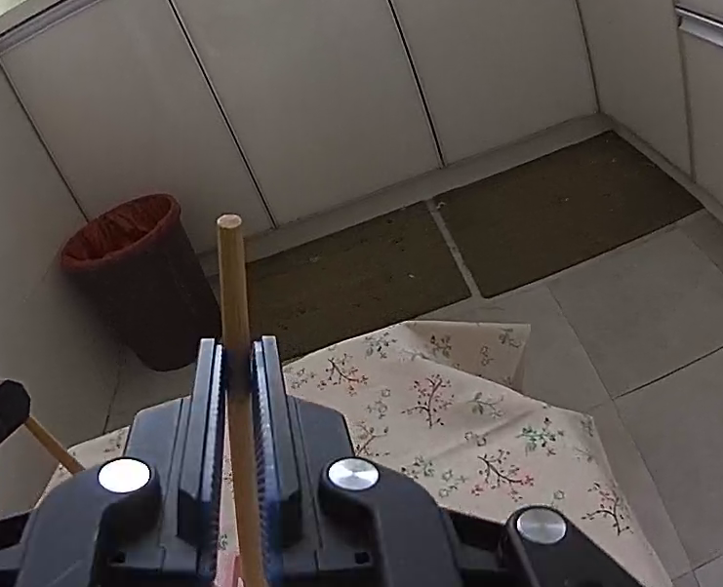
**Find the depth of the spot at (80, 569). [millimeters] Tell me briefly.**
Roughly 61 mm.

**Report the depth difference of the spot at (623, 142) with respect to the spot at (655, 544). [millimeters] Tell me briefly.**
Looks like 662 mm.

**Is the spot at (168, 240) nearer than 600 mm to the camera or not? (Y/N)**
N

